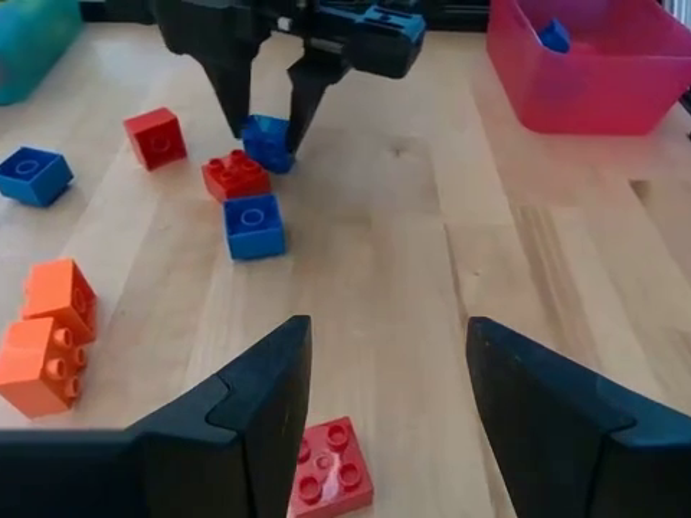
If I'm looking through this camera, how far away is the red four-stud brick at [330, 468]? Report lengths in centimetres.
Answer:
18.1 centimetres
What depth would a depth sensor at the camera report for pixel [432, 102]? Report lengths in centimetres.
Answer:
40.3 centimetres
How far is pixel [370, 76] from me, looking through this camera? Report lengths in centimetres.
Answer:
43.1 centimetres
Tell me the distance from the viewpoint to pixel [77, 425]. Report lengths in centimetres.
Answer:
20.9 centimetres
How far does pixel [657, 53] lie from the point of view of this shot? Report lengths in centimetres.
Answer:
38.2 centimetres
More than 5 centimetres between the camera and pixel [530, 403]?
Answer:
Yes
